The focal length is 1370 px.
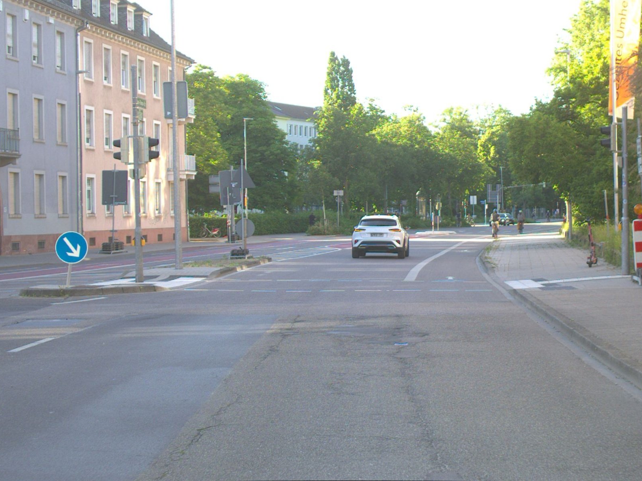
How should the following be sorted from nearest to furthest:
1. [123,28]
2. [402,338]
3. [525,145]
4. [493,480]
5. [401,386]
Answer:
[493,480], [401,386], [402,338], [525,145], [123,28]

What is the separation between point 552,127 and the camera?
171 ft

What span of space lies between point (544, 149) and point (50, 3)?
78.6 ft

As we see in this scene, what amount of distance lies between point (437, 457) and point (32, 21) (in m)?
54.5

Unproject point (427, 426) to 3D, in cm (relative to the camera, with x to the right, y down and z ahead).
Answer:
(78, 135, 1004)

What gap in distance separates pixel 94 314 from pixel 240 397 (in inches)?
364

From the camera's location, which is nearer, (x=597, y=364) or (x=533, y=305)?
(x=597, y=364)

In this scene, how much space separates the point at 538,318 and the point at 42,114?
45062 mm

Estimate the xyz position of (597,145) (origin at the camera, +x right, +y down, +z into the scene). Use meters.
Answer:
(10.87, -3.73, 53.86)

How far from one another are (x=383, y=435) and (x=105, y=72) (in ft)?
204

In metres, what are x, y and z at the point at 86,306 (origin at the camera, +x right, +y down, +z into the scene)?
(-3.79, 1.06, 22.24)

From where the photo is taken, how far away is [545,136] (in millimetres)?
51762

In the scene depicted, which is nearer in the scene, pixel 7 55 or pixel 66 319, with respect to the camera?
pixel 66 319

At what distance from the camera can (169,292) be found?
2574 centimetres

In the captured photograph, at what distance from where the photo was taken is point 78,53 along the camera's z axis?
2597 inches

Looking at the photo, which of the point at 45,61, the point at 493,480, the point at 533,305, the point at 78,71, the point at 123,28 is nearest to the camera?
the point at 493,480

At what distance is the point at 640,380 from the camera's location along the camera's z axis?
12.8m

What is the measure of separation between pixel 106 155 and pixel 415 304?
162 ft

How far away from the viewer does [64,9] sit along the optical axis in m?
63.6

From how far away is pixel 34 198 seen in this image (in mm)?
60586

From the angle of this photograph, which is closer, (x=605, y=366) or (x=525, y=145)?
(x=605, y=366)

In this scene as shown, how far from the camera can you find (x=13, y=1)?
5831 centimetres

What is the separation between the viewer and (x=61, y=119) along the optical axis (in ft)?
209
